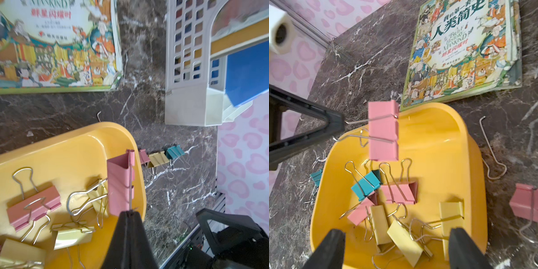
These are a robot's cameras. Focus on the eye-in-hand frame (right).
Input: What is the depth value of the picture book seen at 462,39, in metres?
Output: The depth is 0.319 metres.
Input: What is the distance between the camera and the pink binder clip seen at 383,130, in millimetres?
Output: I'd estimate 196 millimetres.
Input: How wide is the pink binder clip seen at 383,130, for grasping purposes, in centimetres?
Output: 2.8 centimetres
